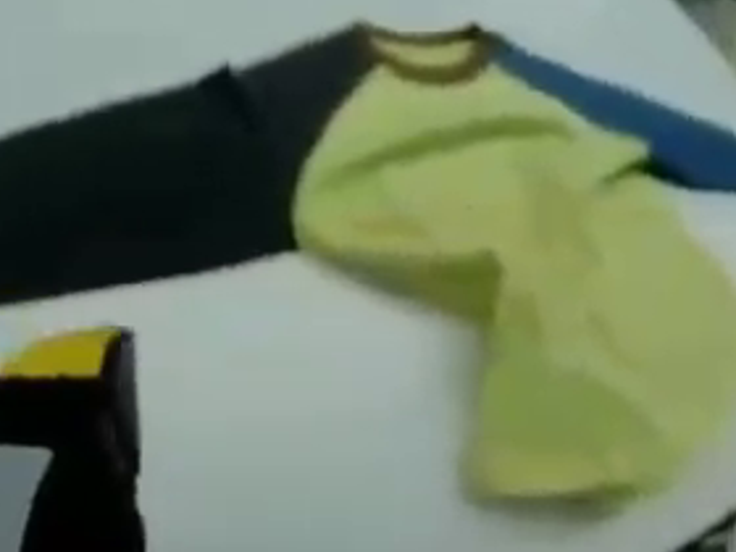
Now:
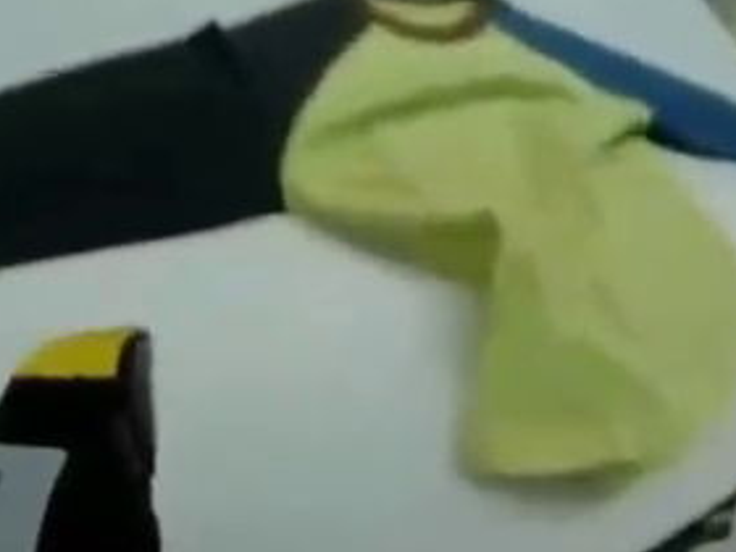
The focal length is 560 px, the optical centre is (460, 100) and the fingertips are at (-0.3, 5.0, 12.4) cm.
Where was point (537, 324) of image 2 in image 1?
[537, 357]
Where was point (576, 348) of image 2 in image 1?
[574, 379]
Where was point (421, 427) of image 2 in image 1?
[425, 455]
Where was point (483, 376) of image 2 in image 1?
[485, 405]
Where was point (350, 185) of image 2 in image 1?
[360, 226]
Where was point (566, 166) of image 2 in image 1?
[565, 205]
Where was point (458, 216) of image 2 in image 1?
[462, 256]
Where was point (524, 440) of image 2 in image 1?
[524, 464]
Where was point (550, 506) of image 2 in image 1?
[549, 526]
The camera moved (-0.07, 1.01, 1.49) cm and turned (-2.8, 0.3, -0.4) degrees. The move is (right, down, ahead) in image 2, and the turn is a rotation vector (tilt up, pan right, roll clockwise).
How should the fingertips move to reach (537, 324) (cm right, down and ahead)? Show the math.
Match in image 1: (537, 357)
Lens distortion: too large to triangulate
Estimated depth ~ 26.6 cm
Right of the camera ~ 3.9 cm
Down from the camera ~ 11.3 cm
From the fingertips = (right, down, depth) - fingertips = (3.9, 11.3, 26.6) - (-0.3, 5.0, 12.4) = (4.2, 6.3, 14.2) cm
Would closing now pinch that exact spot? no
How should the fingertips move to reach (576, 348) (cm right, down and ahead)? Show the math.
Match in image 1: (574, 379)
Lens distortion: too large to triangulate
Estimated depth ~ 26.5 cm
Right of the camera ~ 6.0 cm
Down from the camera ~ 12.8 cm
From the fingertips = (right, down, depth) - fingertips = (6.0, 12.8, 26.5) - (-0.3, 5.0, 12.4) = (6.3, 7.8, 14.1) cm
Would closing now pinch that exact spot? no
